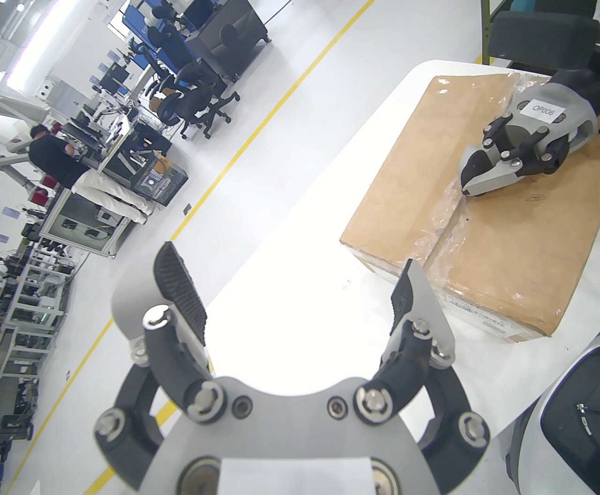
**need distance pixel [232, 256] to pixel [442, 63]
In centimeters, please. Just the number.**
153.1

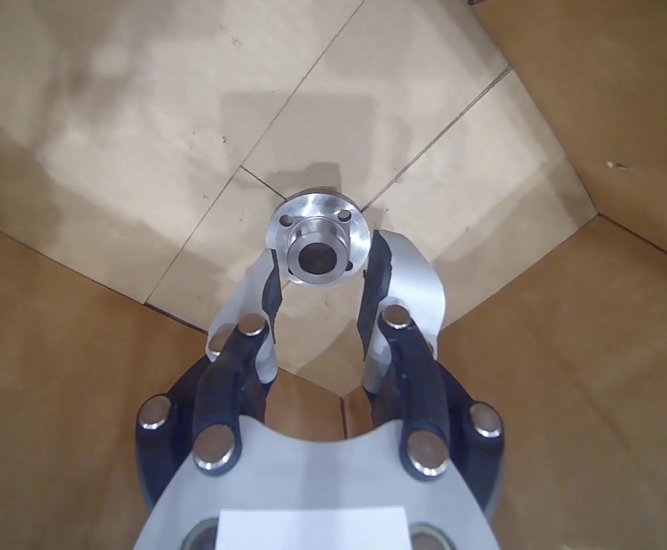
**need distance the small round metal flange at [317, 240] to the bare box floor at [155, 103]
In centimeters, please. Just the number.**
8.9

